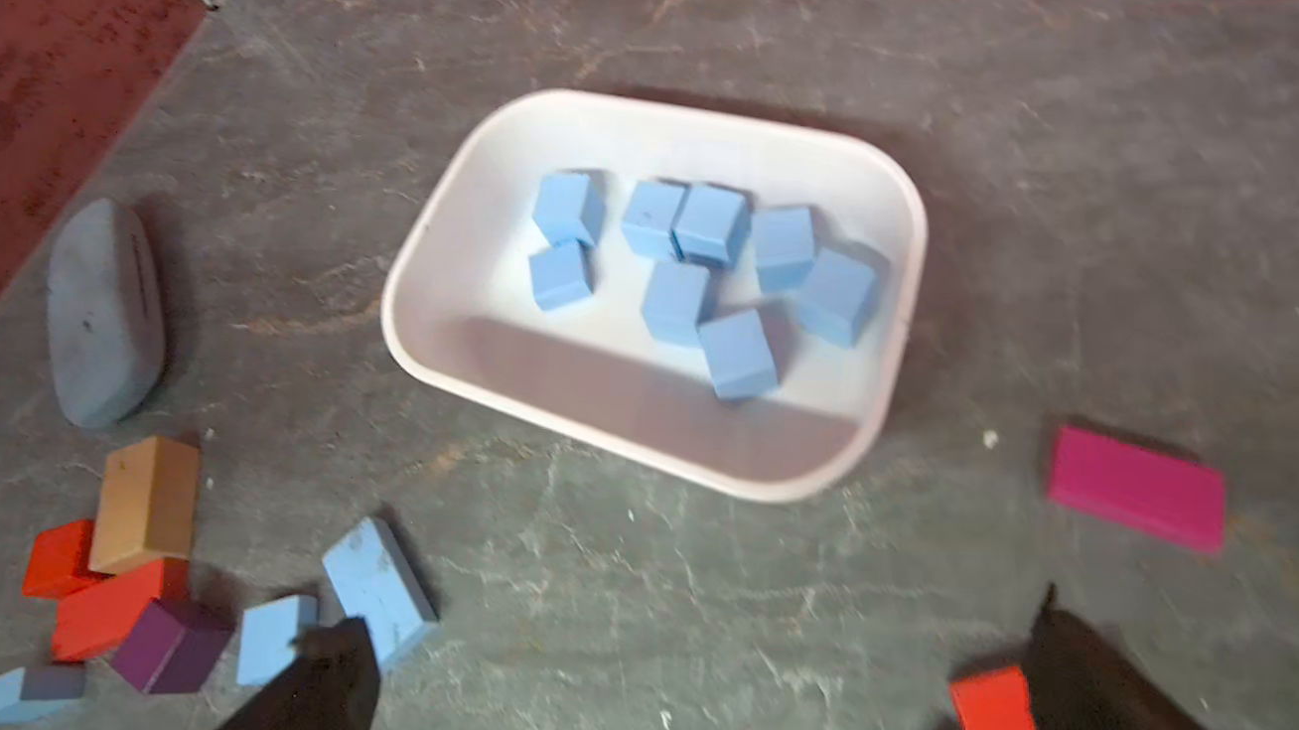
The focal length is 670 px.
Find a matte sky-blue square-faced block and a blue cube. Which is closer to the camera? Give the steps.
Matte sky-blue square-faced block: at (569, 212), depth ≈ 37.2 cm
Blue cube: at (840, 282), depth ≈ 32.0 cm
Comparison: 32.0 < 37.2
Closer: blue cube
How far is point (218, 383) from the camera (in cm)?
40.7
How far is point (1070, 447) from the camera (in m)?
0.283
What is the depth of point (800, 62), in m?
0.431
